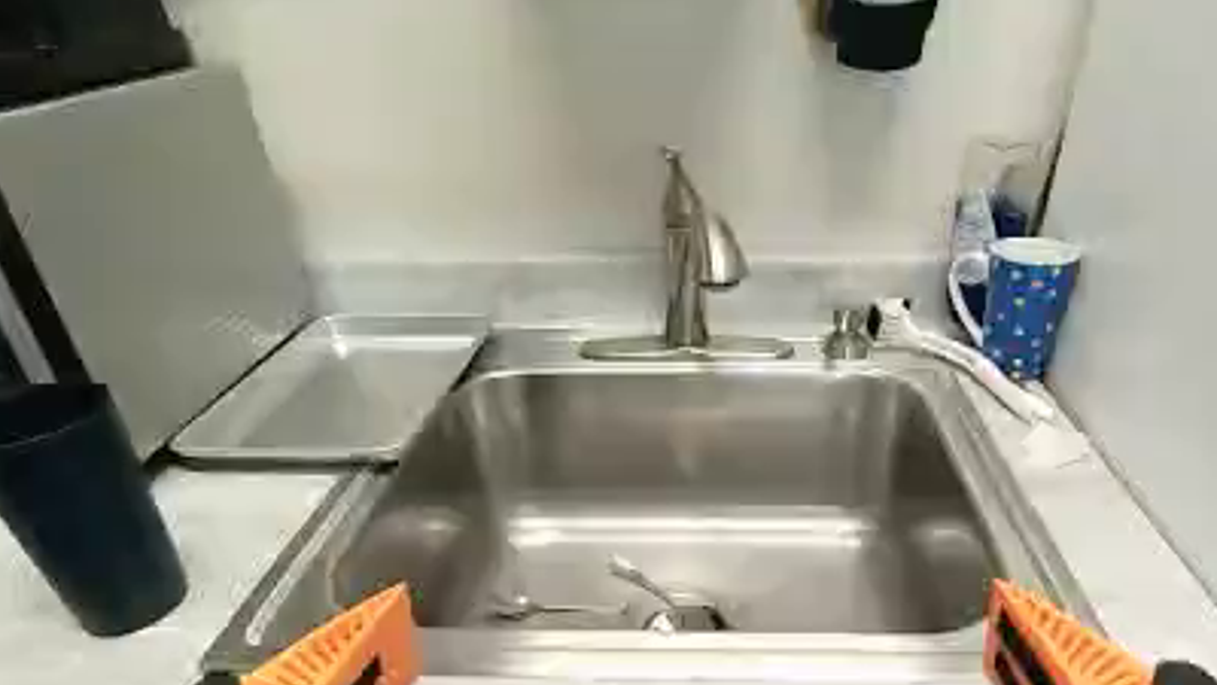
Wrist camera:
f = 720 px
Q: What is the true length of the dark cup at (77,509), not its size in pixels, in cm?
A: approx. 17.5 centimeters
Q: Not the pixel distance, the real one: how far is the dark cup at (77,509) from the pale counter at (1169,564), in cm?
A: approx. 74.1 centimeters
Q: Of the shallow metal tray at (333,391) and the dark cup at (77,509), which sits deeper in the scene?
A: the shallow metal tray
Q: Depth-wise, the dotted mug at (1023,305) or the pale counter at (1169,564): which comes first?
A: the pale counter
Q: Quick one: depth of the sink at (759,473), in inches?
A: approx. 32.9 inches
